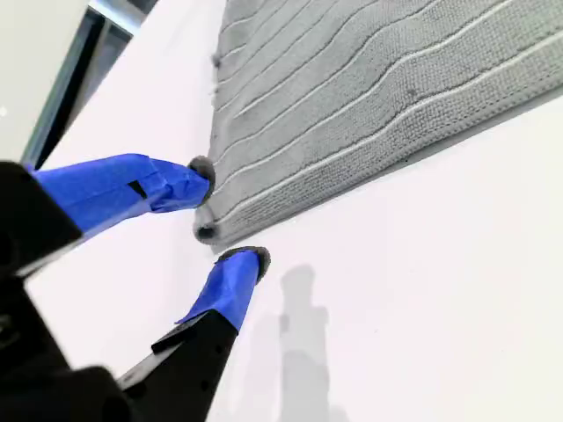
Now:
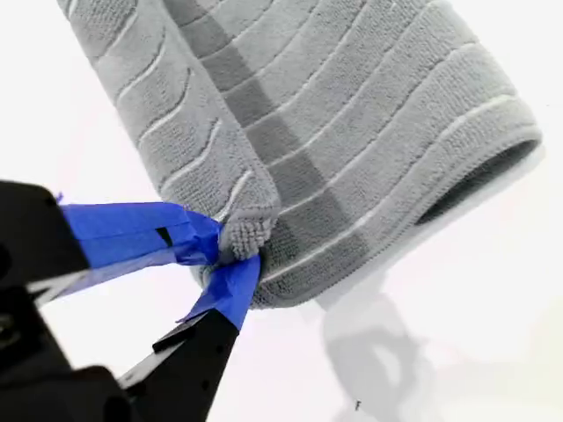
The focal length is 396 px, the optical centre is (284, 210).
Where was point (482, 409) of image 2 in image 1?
out of view
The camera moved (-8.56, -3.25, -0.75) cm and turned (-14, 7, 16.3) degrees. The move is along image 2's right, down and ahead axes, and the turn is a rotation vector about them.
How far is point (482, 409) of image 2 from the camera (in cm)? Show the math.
Same point in image 1: out of view, so can't triangulate
Depth by eye ≈ 16.5 cm
